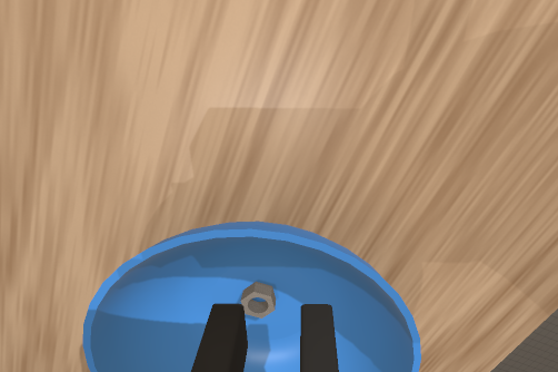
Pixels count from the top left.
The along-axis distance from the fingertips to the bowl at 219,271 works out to 5.0 centimeters.
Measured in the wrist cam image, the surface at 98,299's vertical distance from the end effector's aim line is 0.6 centimeters up.
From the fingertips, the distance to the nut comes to 6.0 centimeters.
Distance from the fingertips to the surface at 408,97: 10.5 centimeters.
